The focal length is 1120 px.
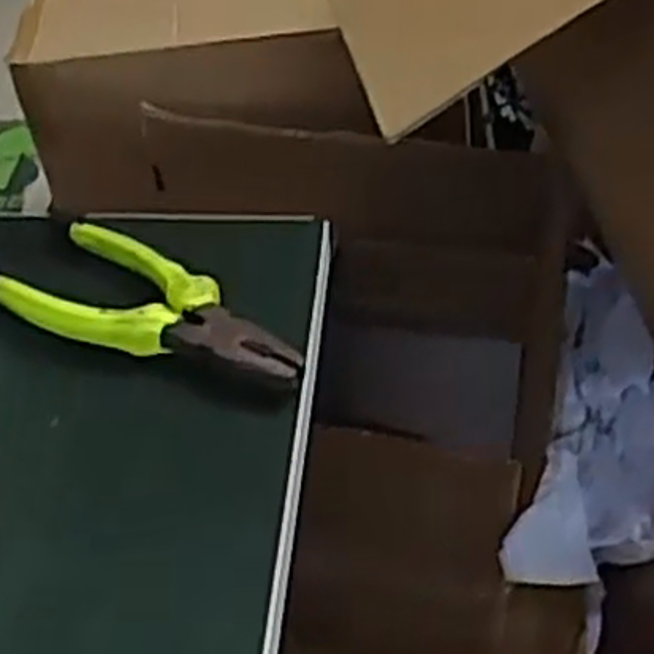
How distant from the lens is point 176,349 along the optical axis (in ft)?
1.530

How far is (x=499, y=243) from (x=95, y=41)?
0.501 meters

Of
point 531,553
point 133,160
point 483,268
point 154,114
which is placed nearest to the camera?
point 531,553

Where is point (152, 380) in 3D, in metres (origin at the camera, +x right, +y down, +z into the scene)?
(-0.073, 0.022, 0.467)

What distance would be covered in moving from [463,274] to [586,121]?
0.421 m

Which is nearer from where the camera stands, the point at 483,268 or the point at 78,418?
the point at 78,418

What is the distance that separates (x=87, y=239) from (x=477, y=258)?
529 mm

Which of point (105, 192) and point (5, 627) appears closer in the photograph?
point (5, 627)

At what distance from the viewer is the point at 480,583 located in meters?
0.747

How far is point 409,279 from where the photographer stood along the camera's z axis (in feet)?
3.386

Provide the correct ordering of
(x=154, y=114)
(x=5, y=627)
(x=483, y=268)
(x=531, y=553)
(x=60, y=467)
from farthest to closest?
(x=483, y=268)
(x=154, y=114)
(x=531, y=553)
(x=60, y=467)
(x=5, y=627)

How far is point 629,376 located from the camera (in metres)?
0.728

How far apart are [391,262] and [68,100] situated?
0.342m

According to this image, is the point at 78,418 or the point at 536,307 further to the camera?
the point at 536,307

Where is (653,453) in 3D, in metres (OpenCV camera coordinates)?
(0.203, 0.078, 0.721)

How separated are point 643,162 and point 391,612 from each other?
37.0cm

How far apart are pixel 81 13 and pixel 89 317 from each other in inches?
30.11

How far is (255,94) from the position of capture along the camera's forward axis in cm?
102.7

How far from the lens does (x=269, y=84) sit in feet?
3.343

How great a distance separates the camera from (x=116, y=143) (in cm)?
109.9

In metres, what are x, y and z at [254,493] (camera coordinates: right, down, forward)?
(-0.028, 0.063, 0.433)

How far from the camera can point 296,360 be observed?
1.484ft

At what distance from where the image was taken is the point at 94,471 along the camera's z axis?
44.8 centimetres
